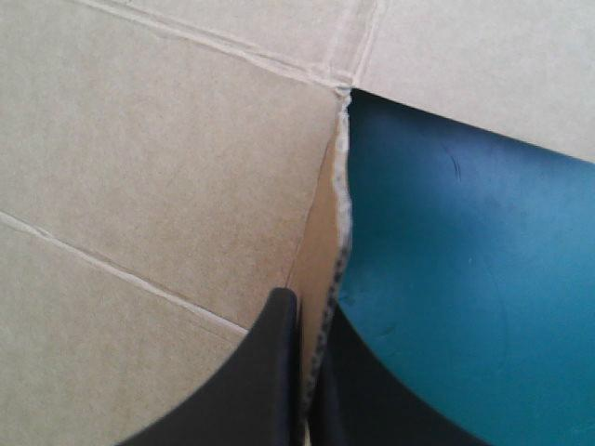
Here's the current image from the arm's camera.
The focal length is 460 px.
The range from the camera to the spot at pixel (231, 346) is 213 millimeters.
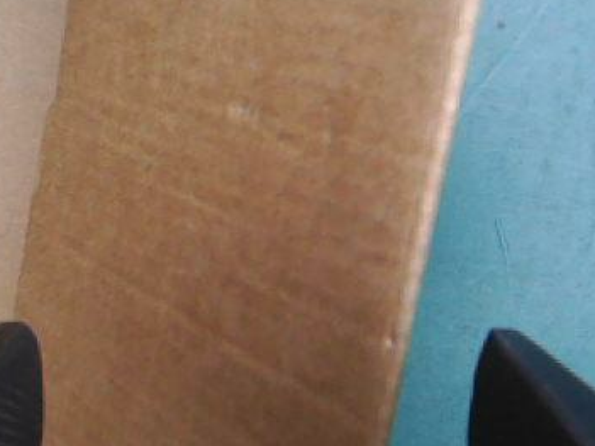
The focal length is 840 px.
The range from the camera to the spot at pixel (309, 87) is 131 millimeters.
